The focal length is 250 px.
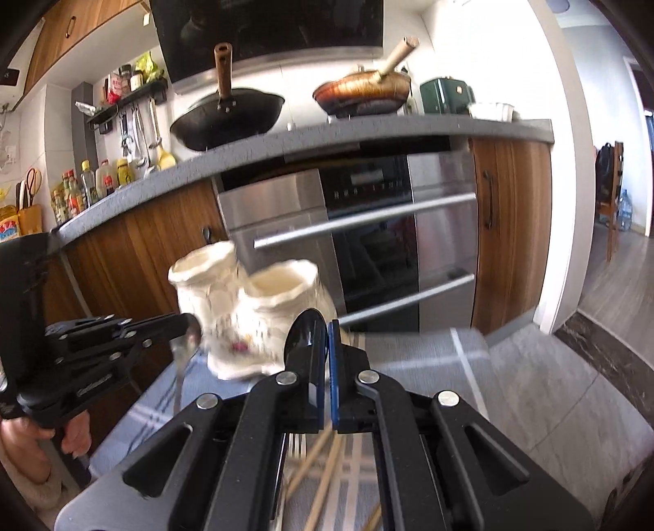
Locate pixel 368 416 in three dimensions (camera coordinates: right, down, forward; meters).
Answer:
(0.013, 0.044, 0.065)

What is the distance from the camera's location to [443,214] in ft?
1.765

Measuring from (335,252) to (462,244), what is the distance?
339 millimetres

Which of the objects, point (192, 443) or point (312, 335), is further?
point (312, 335)

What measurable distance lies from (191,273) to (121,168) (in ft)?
3.240

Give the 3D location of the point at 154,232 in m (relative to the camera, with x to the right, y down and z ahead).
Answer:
(-0.349, -0.073, 0.431)

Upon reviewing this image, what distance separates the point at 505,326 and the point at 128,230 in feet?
3.942

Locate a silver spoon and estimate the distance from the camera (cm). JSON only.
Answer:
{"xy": [182, 346], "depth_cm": 16.8}

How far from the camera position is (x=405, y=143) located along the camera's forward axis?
1.787 ft

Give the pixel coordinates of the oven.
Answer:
[368,229]

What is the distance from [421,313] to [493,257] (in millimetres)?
284

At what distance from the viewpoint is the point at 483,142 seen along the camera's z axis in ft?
1.601

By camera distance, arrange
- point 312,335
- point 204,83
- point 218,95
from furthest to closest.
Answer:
point 204,83
point 218,95
point 312,335

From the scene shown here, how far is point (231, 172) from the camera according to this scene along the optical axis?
472mm

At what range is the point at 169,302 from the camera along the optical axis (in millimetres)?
490

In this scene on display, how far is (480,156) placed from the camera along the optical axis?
19.69 inches

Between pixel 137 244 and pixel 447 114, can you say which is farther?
pixel 447 114

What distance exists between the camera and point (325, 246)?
20.25 inches

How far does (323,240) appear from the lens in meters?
0.509
